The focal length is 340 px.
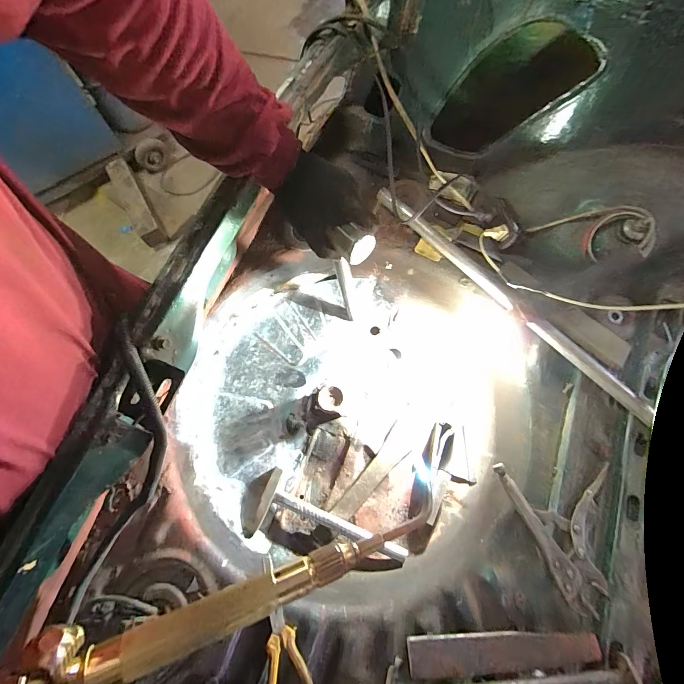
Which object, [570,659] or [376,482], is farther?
[376,482]

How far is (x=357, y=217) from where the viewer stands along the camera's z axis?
43.4 centimetres

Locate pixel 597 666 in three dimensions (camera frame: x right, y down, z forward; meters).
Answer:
(0.342, 0.435, 0.459)

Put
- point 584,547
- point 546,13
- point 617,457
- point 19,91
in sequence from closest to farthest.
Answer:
point 546,13
point 584,547
point 617,457
point 19,91

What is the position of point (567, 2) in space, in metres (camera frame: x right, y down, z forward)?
(0.289, -0.434, 0.439)

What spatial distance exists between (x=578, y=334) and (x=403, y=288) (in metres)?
0.339

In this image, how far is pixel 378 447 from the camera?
2.202 feet

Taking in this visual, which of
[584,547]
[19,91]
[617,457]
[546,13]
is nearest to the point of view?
[546,13]

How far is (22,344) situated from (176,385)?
17.4 cm

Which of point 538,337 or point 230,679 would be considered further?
point 538,337

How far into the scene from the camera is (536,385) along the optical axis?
1.956 ft

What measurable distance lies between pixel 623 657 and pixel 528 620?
0.115 m

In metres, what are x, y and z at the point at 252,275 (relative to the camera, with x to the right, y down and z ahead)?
(-0.175, -0.129, 0.668)

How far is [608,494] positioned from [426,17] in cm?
79.1

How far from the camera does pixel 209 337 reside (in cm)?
67.3

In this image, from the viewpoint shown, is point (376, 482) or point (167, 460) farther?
point (376, 482)

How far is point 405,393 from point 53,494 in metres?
0.566

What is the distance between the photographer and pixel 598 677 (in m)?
0.453

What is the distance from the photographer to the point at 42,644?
0.639ft

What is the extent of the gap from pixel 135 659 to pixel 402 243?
2.161 ft

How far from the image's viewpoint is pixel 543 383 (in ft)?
1.957

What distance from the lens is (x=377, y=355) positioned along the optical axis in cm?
75.7

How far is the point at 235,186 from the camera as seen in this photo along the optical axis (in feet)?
1.349
